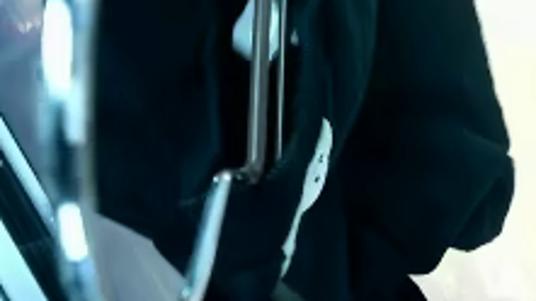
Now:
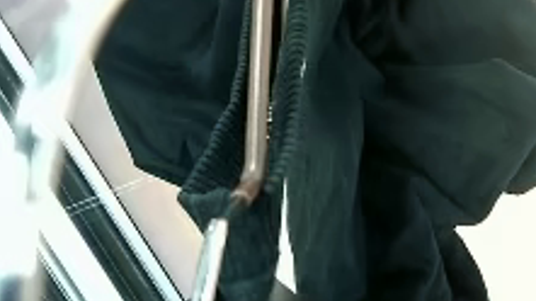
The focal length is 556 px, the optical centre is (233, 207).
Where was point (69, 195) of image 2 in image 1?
[24, 235]
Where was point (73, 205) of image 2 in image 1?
[28, 245]
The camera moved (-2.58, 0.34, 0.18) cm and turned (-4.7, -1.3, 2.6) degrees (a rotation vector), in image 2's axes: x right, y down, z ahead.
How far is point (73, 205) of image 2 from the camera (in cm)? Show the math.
In image 1: (28, 245)
Lens distortion: small
Corrected for the turn = (28, 245) rotated by (4.7, 1.3, -2.6) degrees = (44, 208)
Parallax in x = 44 - 73 = -29 px
Pixels from centre = 44 - 233 = -189 px
Depth = (focal length · move right - pixels from centre · move ahead) / parallax = (556 · (-2.58) - (-189) · 0.18) / (-29) = (-1434.48 - (-34.02)) / (-29) = -1400.46 / (-29) = 48.3 cm
